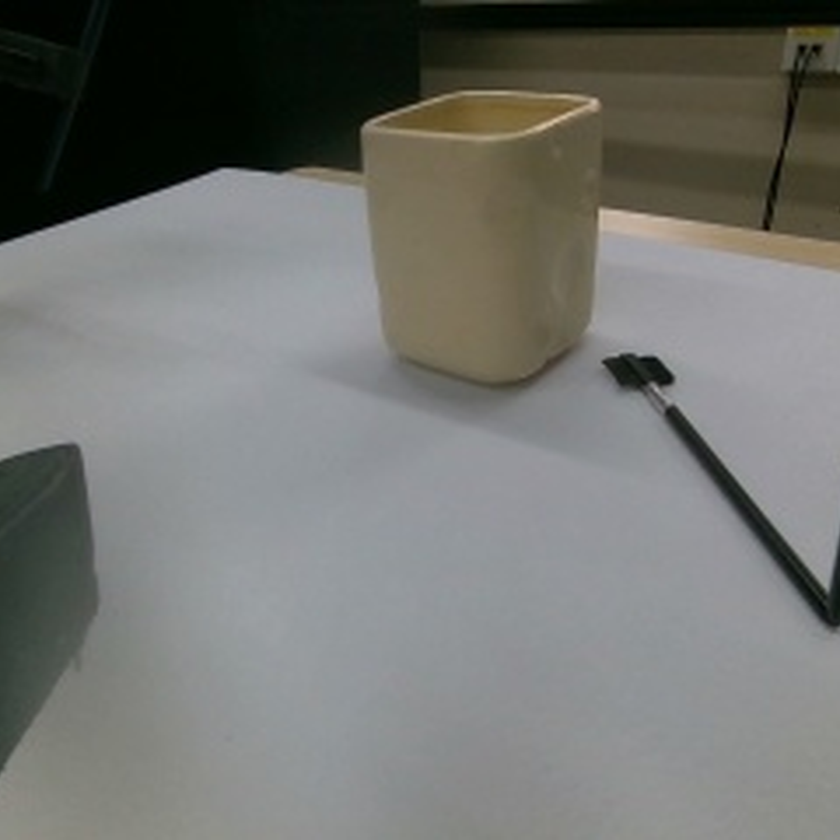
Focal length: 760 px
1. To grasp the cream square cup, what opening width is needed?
9.8 centimeters.
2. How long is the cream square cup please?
13.7 centimeters.
